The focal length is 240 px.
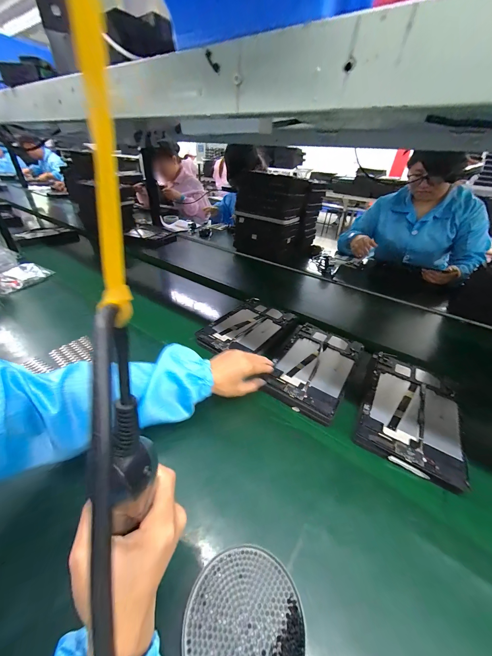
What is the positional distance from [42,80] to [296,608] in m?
0.808

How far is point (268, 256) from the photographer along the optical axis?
3.478 ft

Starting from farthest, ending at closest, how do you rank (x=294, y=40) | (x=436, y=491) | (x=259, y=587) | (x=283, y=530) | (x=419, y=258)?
(x=419, y=258) > (x=436, y=491) > (x=283, y=530) > (x=259, y=587) > (x=294, y=40)

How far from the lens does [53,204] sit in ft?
5.822

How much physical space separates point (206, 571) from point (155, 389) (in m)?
0.215

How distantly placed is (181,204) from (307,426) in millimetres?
1668

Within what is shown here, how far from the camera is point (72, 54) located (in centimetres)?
43.2

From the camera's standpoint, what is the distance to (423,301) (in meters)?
0.873

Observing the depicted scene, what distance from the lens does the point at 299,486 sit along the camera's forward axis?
0.335 metres

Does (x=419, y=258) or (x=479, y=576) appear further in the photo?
(x=419, y=258)

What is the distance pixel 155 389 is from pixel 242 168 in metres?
1.270

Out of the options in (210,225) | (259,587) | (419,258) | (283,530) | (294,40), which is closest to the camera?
(294,40)

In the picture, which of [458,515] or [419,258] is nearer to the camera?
[458,515]

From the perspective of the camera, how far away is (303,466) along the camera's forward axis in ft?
1.172

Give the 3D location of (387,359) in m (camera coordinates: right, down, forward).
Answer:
(0.309, 0.068, 0.524)

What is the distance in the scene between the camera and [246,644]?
0.739 ft

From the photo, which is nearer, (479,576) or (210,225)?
(479,576)

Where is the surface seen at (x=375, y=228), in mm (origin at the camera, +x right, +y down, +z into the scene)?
(585, -452, 1088)

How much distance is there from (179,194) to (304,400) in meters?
1.693

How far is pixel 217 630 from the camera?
0.232 m

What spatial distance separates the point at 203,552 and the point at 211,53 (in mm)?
513

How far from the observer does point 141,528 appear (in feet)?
0.591

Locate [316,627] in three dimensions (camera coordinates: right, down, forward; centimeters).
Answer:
(7.0, 29.7, 23.9)
